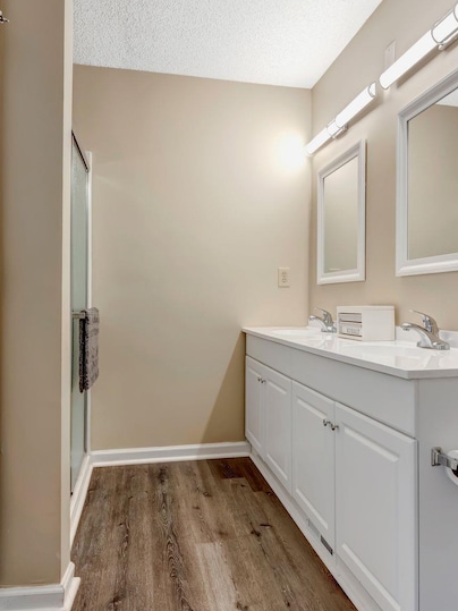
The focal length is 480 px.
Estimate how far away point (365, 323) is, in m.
2.00
